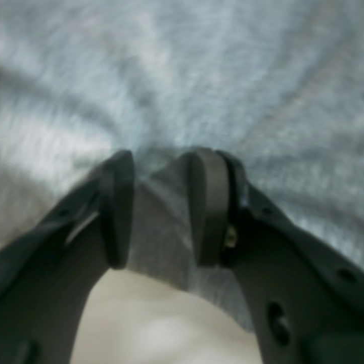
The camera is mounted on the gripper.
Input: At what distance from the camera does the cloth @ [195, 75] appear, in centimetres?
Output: The camera is 11.5 centimetres from the cloth @ [195, 75].
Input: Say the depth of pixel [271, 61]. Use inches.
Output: 4.6 inches or so.
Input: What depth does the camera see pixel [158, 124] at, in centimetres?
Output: I'd estimate 11.6 centimetres.
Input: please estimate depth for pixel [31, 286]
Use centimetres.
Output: Close to 5.9 centimetres.
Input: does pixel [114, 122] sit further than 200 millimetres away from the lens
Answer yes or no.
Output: no
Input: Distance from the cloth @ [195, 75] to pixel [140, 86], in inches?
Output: Roughly 0.9 inches in a straight line.
